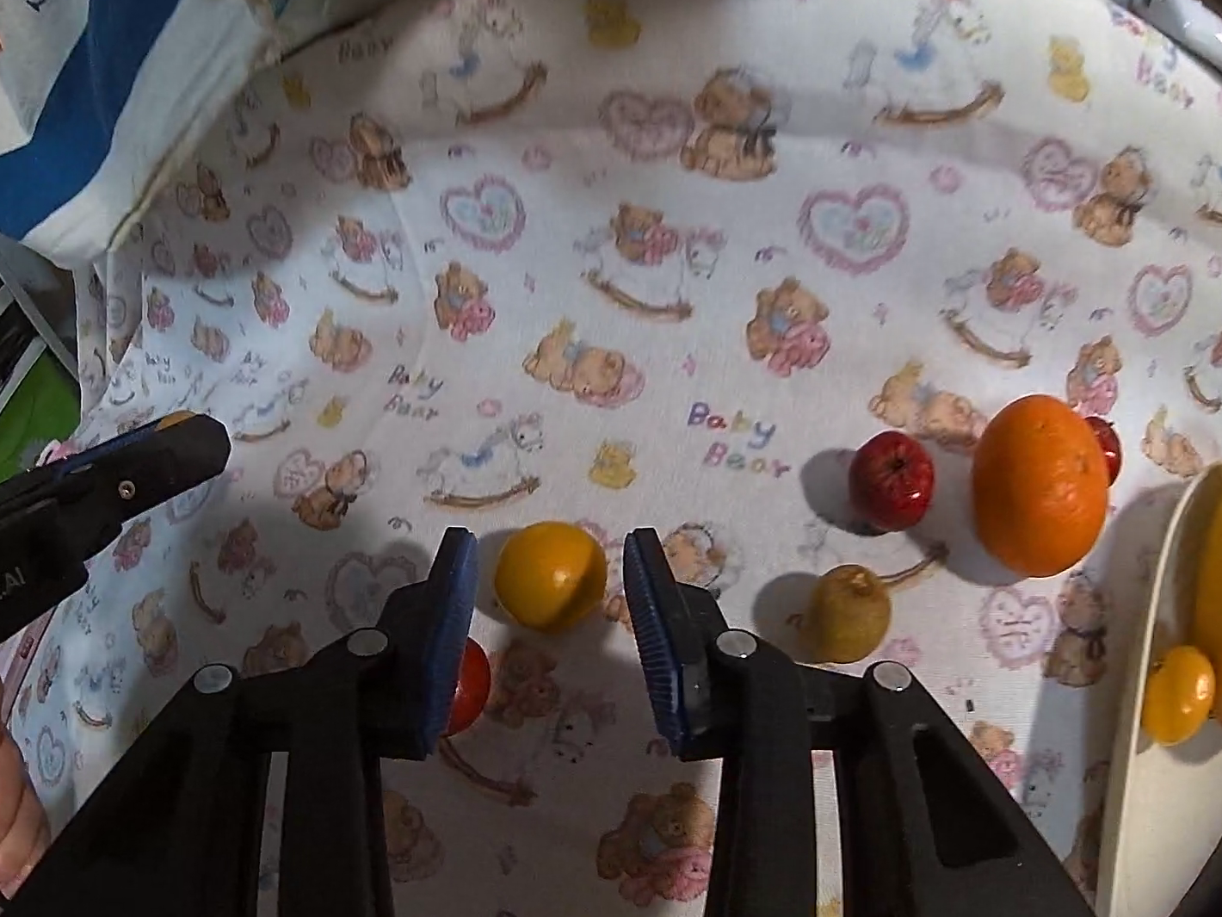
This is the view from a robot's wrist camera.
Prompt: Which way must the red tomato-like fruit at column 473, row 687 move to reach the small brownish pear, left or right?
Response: right

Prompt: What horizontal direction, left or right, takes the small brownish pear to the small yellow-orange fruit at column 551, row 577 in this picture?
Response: left

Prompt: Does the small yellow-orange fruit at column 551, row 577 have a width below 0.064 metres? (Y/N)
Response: Y

